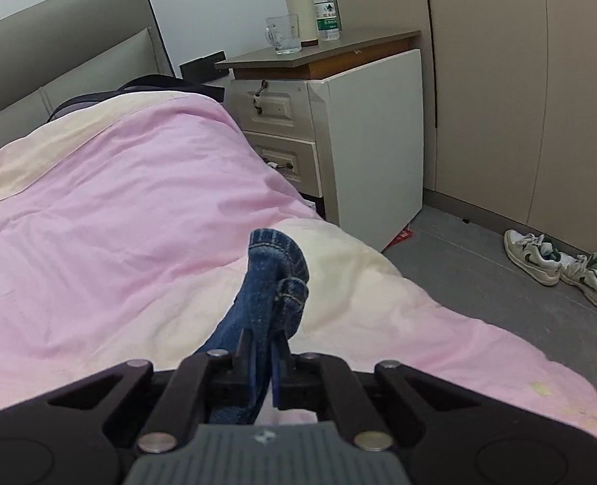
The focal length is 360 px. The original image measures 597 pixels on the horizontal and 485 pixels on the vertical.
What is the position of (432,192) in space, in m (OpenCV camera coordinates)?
(0.569, -0.210, 1.471)

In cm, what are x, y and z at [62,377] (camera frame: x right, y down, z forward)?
(-25.6, 14.8, 32.1)

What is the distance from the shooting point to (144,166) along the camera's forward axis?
1.615ft

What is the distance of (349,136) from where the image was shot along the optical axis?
95.9cm

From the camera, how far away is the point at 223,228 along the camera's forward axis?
0.445 meters

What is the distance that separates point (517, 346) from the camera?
0.330 meters

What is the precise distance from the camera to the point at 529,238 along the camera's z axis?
1.138m

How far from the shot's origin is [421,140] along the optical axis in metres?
1.301

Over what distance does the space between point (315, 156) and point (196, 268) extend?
24.35 inches

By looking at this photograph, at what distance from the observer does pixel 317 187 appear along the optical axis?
101.5 centimetres

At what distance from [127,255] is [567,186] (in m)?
1.304

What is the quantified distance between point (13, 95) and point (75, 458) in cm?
85.4

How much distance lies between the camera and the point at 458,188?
136.8 centimetres

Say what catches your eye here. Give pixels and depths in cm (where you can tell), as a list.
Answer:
- leg hems (281,272)
- white nightstand (345,124): 92.6 cm
- duvet (50,262): 40.5 cm

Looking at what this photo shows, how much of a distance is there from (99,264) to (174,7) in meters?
0.826

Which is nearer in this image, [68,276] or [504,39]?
[68,276]

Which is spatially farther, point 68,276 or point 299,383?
point 68,276

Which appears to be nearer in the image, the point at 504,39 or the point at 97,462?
the point at 97,462
